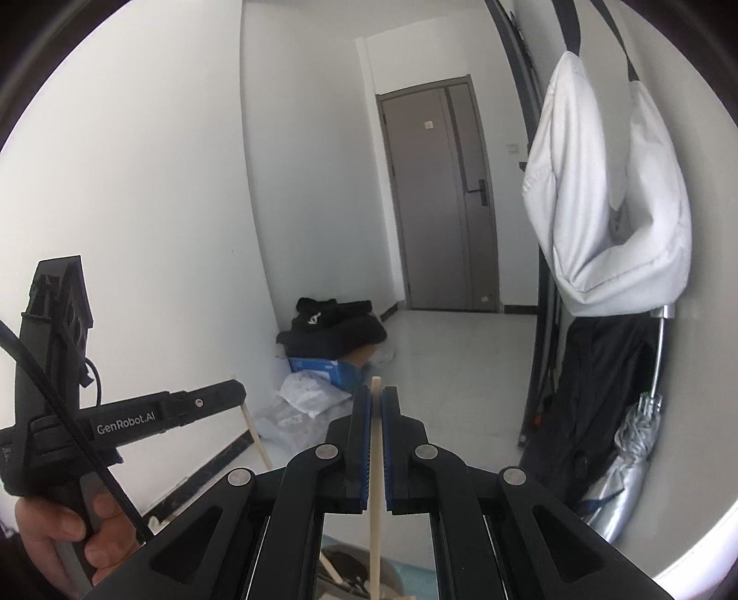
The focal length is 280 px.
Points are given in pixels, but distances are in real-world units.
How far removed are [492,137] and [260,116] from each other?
1636mm

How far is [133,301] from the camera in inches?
27.61

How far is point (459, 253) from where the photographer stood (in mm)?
2229

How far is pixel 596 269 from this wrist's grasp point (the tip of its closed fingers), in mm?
242

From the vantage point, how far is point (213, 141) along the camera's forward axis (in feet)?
2.861

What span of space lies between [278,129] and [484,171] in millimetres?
1507

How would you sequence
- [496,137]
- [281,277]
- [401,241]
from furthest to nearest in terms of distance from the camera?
1. [401,241]
2. [496,137]
3. [281,277]

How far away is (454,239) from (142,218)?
6.952 ft

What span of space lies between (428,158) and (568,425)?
89.63 inches

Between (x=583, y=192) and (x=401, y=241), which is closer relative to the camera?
(x=583, y=192)

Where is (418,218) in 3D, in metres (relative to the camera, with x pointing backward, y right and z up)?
(-2.275, 0.347, 0.857)

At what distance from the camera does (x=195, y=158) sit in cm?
82.5

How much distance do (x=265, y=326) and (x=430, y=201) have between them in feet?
5.440

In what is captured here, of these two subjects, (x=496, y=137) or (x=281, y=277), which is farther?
(x=496, y=137)

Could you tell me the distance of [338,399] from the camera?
122.9cm

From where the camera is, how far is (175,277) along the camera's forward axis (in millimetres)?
845

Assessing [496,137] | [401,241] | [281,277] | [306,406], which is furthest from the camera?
[401,241]

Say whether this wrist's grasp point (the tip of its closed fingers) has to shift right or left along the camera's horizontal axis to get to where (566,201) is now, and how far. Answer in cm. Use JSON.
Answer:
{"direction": "right", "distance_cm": 18.8}

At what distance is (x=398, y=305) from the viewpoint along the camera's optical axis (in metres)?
2.622

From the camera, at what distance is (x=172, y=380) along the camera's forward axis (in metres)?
0.842

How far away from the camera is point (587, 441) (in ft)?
0.833

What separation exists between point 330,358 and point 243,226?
703mm

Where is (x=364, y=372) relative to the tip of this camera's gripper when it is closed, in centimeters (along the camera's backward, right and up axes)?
(-152.7, -7.9, -27.1)

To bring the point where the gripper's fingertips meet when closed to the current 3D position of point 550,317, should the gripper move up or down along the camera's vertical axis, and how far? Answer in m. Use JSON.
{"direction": "up", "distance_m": 0.046}

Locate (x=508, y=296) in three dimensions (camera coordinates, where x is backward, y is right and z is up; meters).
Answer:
(-2.174, 1.080, 0.197)

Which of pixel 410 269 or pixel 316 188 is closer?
pixel 316 188

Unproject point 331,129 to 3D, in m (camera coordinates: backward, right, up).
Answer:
(-1.598, -0.312, 1.290)
